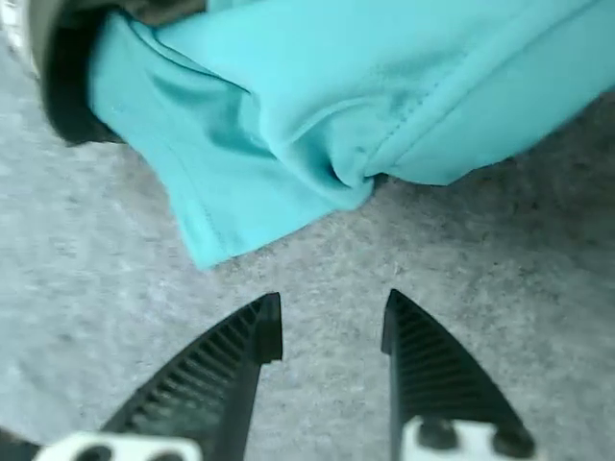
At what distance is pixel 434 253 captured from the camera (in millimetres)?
173

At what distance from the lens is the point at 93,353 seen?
0.245 metres

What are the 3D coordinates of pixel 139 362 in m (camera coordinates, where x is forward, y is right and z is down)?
(0.234, -0.089, 0.070)

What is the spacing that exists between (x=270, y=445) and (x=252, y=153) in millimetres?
140

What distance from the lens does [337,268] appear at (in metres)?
0.188

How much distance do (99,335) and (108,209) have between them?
71 mm

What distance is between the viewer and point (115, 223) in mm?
229

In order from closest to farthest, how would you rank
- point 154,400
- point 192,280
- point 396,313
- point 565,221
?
point 154,400 → point 396,313 → point 565,221 → point 192,280

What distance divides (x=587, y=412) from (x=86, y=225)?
246 mm

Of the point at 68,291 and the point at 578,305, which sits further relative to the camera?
the point at 68,291

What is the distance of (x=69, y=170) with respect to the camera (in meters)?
0.236

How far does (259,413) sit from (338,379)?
4.6 cm

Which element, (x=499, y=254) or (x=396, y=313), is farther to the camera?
(x=499, y=254)

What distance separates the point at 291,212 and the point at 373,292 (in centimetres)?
4.9

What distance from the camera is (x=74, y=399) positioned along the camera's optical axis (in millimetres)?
255

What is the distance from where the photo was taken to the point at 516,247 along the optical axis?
0.162m

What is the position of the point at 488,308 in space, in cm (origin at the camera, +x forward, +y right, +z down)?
(16.8, 7.1, 3.0)

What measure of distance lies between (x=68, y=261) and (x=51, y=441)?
11.6 cm

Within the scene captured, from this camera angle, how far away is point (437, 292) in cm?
17.5

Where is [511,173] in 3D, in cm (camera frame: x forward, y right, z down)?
(16.0, 7.6, -2.2)

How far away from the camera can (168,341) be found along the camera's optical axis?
0.225 metres

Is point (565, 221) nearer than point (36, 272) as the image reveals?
Yes

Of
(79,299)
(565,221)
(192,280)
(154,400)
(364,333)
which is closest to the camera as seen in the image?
(154,400)
